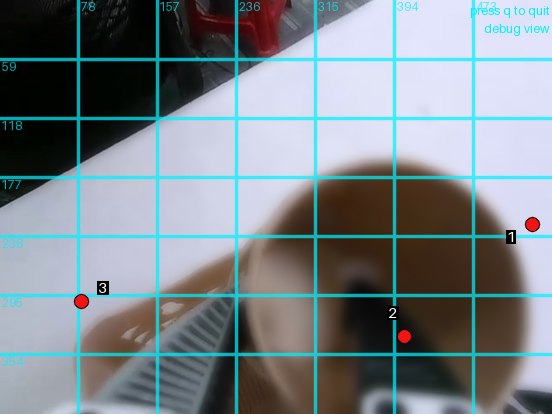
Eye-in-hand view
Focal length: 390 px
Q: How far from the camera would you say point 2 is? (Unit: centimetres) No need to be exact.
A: 10cm
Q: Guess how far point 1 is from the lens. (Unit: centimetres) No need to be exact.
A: 32cm
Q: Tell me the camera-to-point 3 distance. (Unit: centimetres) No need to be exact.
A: 34cm
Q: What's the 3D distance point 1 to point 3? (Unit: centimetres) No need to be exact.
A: 39cm
